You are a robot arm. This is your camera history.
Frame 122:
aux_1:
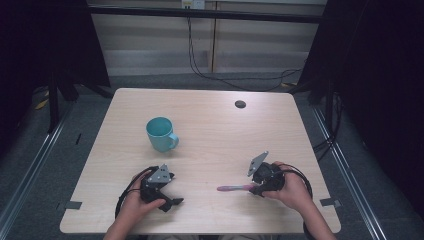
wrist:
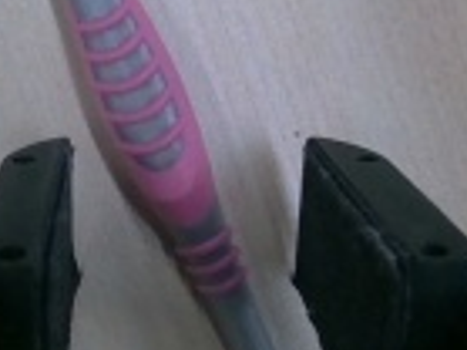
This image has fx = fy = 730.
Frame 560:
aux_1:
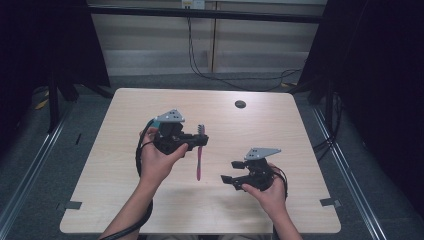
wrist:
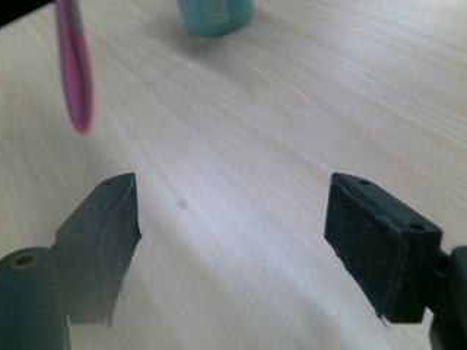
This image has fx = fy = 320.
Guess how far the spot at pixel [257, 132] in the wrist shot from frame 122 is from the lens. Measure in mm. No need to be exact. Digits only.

123

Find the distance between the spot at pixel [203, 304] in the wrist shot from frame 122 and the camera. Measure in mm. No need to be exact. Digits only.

120

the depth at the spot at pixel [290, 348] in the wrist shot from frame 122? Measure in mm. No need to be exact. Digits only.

124

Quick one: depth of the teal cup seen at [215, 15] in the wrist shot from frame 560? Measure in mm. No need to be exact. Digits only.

262

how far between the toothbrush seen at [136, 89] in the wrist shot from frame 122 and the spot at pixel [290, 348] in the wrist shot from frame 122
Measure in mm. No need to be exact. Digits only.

50

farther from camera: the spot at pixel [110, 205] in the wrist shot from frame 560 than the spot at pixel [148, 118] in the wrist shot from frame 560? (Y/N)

N

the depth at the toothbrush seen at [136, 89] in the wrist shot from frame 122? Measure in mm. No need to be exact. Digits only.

116

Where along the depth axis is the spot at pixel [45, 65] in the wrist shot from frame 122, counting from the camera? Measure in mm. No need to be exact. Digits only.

114

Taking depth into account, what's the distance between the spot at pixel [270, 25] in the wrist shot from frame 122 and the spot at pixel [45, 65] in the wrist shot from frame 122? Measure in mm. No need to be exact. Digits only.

38

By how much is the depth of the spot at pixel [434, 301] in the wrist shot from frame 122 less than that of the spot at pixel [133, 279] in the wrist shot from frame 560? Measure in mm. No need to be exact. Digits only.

92

